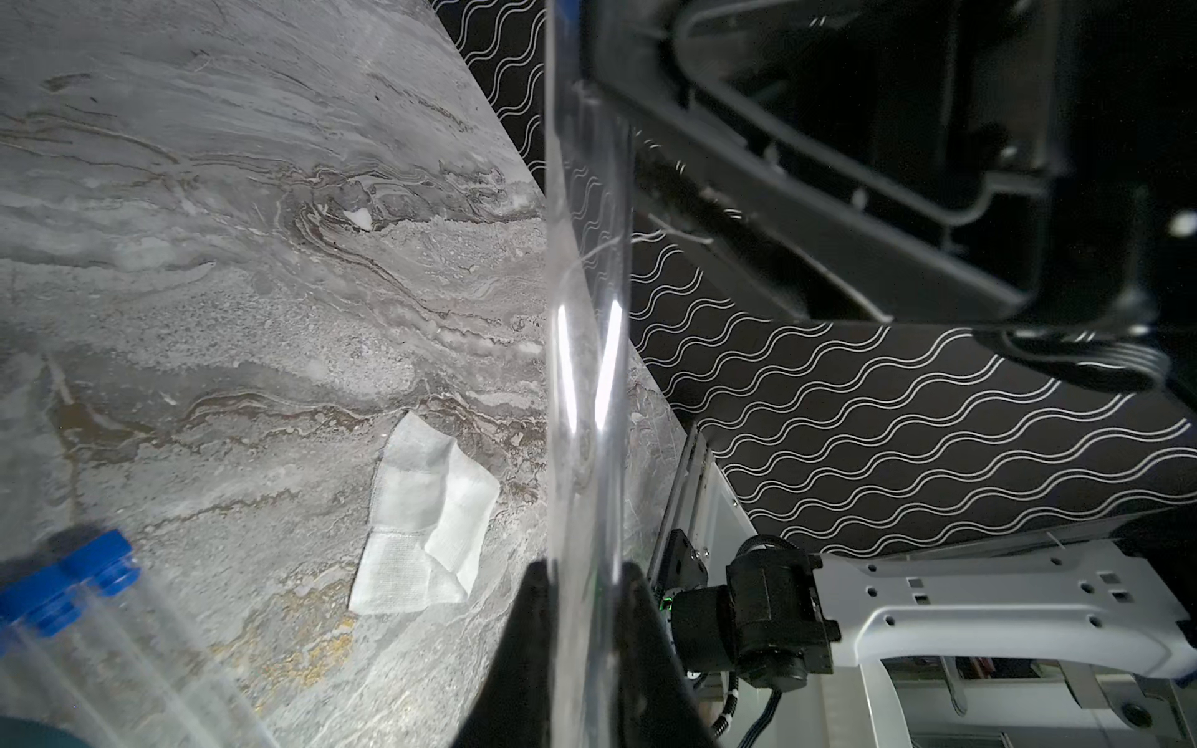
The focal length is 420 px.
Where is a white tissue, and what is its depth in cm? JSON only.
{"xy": [434, 494], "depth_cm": 27.7}
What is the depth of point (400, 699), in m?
0.22
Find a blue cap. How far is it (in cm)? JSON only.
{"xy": [101, 565], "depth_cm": 15.4}
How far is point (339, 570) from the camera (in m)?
0.22
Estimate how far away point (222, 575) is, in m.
0.19
